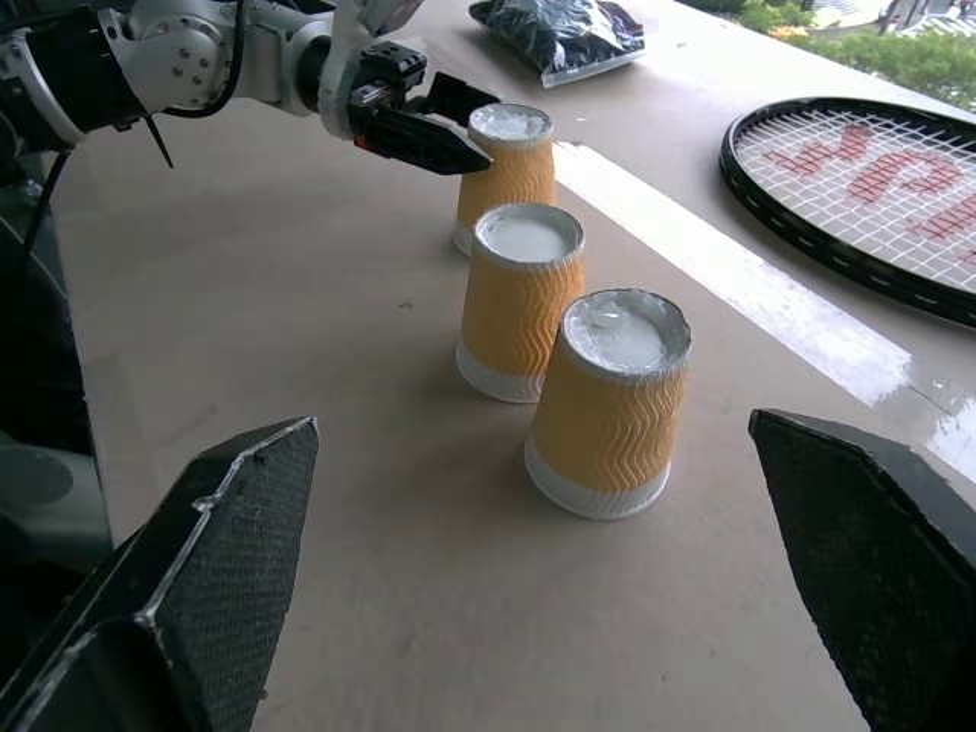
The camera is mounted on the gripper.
### Before I do anything, I need to know how wide the cups is. (in centimetres)
5.8

### How far away from the viewer does the cups sit, in centimetres?
24.0

### Compute the real length of the cups. (in centimetres)
10.4

